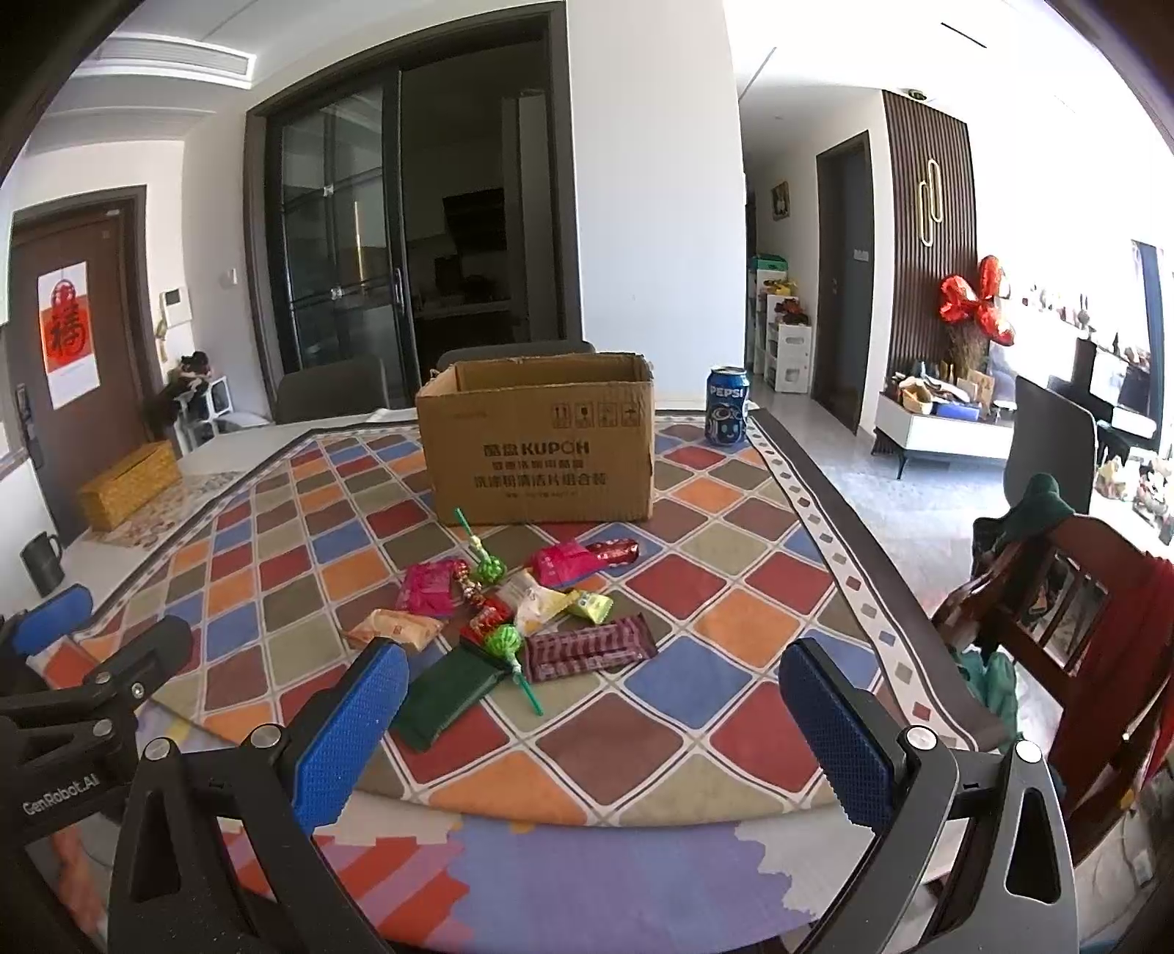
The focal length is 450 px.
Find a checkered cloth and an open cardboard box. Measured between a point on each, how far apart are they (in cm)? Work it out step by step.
Checkered cloth: pixel (308, 557), depth ≈ 43.7 cm
Open cardboard box: pixel (539, 456), depth ≈ 43.5 cm
Offset in the image plane ≈ 29.0 cm
Depth offset = 43.7 - 43.5 = 0.2 cm
Total distance = sqrt(offset in the image plane^2 + depth offset^2) = sqrt(29.0^2 + 0.2^2) = 29.0 cm
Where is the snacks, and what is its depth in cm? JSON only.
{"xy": [513, 624], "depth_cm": 33.0}
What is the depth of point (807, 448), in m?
2.494
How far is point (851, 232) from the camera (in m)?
2.441
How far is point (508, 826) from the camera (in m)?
0.199
